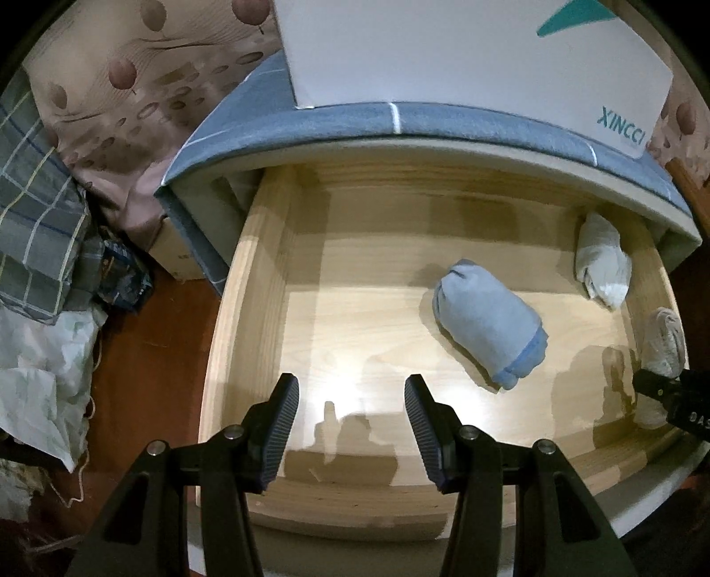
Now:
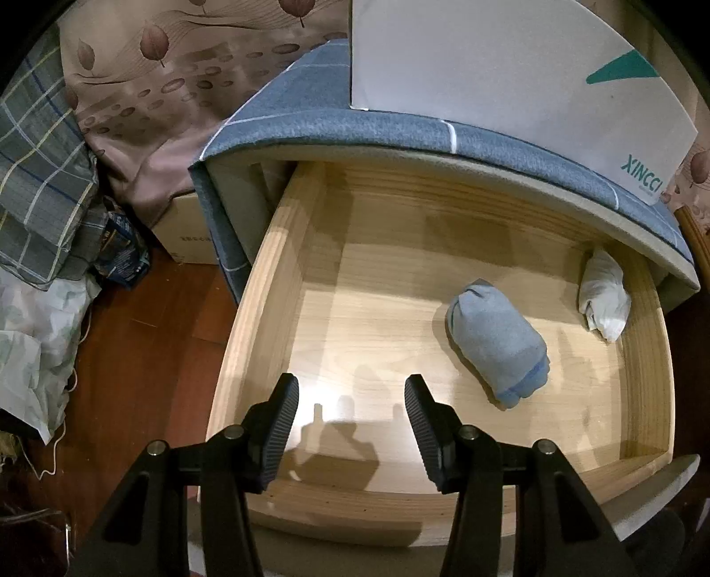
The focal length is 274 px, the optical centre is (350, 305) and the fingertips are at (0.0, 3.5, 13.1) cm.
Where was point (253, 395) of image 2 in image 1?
[239, 399]
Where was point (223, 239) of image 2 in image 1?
[202, 254]
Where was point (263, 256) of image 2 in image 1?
[235, 266]
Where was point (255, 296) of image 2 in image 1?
[231, 305]
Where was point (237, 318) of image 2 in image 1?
[216, 328]
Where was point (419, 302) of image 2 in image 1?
[404, 290]
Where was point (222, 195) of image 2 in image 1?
[193, 214]
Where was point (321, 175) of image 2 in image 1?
[292, 178]
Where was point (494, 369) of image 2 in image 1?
[485, 350]
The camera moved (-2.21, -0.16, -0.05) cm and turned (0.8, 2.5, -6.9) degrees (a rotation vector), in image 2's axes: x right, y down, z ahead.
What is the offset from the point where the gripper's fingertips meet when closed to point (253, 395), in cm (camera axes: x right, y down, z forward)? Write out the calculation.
In image 1: (239, 399)
Lens distortion: too large to triangulate
Depth by eye ≈ 13.8 cm
Right of the camera ≈ -5.4 cm
Down from the camera ≈ 5.0 cm
From the fingertips = (right, down, depth) - fingertips = (-5.4, 5.0, 13.8) - (0.0, 3.5, 13.1) = (-5.4, 1.5, 0.7) cm
Between the fingers? no
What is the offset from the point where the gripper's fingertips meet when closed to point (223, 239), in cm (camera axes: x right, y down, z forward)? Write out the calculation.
In image 1: (202, 254)
Lens distortion: too large to triangulate
Depth by eye ≈ 17.4 cm
Right of the camera ≈ -9.0 cm
Down from the camera ≈ -4.6 cm
From the fingertips = (right, down, depth) - fingertips = (-9.0, -4.6, 17.4) - (0.0, 3.5, 13.1) = (-9.0, -8.1, 4.3) cm
Between the fingers? no
